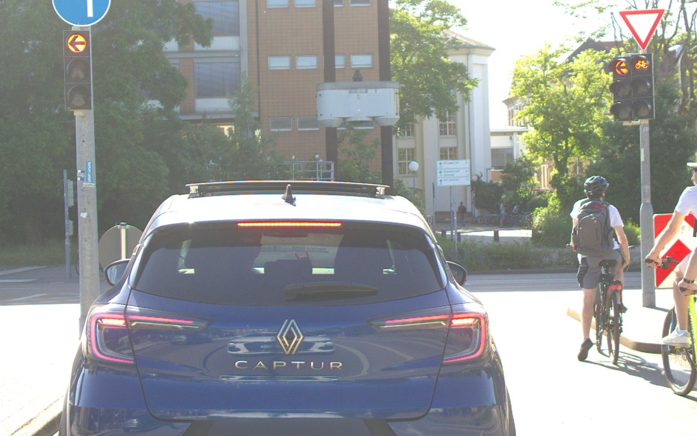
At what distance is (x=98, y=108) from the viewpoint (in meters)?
52.7

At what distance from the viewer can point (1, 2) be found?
50333mm

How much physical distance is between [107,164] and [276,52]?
1095 inches

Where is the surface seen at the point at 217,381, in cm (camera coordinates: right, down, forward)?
(-48, 59, 490)

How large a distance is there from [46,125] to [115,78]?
11.7 feet

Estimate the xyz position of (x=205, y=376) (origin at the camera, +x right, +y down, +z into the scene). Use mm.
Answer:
(-522, 574, 4885)

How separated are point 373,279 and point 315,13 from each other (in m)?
75.5

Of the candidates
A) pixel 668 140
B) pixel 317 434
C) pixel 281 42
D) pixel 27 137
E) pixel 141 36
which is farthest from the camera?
pixel 281 42

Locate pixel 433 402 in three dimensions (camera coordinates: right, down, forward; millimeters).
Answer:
(312, 671, 4944)

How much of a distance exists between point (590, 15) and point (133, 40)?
26868 millimetres

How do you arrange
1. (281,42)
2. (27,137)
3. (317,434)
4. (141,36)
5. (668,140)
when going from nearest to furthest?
(317,434) → (668,140) → (27,137) → (141,36) → (281,42)

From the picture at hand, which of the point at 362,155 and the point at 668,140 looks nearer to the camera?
the point at 668,140

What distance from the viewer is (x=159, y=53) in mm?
54557

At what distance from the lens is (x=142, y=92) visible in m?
54.0

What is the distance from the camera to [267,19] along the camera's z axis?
7941 centimetres

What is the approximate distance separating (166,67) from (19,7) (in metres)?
7.07

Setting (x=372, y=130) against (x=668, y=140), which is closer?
(x=668, y=140)

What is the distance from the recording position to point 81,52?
55305mm

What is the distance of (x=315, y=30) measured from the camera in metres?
79.5

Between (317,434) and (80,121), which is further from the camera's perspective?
(80,121)

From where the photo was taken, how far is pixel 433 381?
4.93 meters

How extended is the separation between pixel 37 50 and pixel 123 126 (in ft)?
14.3

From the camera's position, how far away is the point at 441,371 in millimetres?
4937
